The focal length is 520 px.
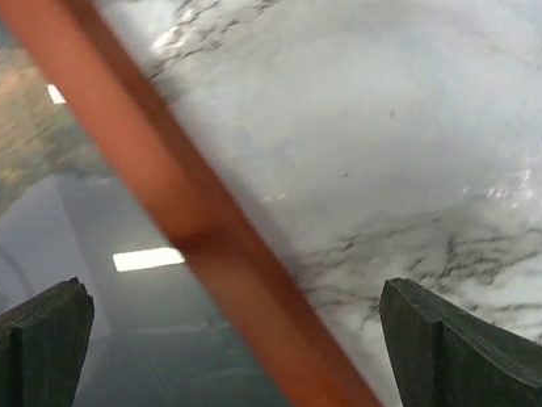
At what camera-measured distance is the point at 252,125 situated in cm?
17.1

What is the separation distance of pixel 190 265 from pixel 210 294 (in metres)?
0.012

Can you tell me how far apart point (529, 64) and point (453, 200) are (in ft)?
0.145

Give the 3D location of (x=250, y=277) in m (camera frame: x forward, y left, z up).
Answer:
(0.169, 0.007, -0.025)

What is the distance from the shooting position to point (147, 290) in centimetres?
19.0

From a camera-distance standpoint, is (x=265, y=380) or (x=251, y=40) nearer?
(x=251, y=40)

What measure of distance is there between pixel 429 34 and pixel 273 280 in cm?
9.0

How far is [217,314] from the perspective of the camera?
0.186m

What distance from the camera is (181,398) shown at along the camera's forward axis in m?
0.201

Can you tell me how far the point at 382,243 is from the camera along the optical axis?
0.174m

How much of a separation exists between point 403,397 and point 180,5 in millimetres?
133

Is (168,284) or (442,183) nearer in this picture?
(442,183)

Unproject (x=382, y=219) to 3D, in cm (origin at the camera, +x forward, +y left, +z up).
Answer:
(17.1, -3.7, -0.6)

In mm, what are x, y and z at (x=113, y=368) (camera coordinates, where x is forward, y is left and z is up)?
(204, 64, -67)

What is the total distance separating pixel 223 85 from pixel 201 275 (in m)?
0.063

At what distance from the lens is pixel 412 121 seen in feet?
0.525

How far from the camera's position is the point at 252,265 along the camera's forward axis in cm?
17.0

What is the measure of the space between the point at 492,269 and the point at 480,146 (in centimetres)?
4.1

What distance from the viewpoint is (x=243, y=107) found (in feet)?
0.557

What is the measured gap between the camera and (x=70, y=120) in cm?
17.8
